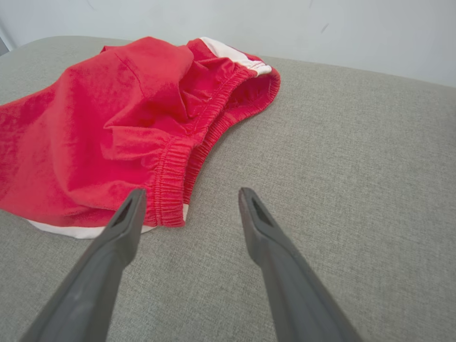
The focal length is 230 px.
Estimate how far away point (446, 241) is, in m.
0.141
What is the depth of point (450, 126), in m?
0.205
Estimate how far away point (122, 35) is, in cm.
59.8
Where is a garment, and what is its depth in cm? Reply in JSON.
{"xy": [99, 133], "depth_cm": 16.8}
